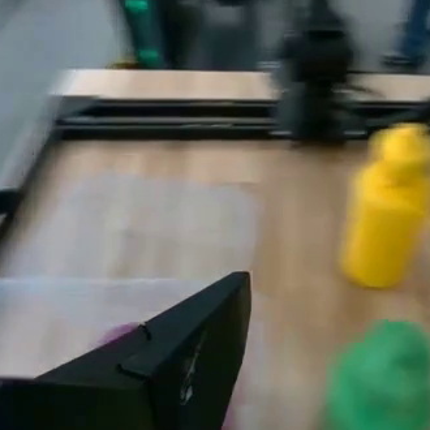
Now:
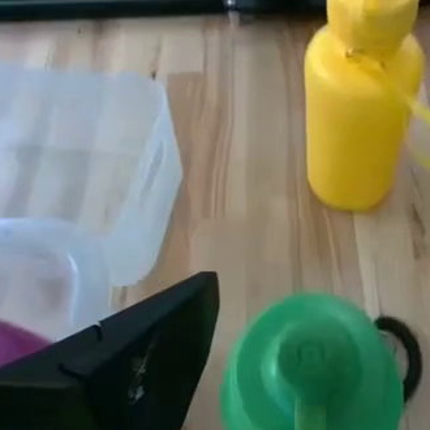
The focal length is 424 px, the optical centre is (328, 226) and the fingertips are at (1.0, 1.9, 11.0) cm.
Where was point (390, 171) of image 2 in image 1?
[406, 261]
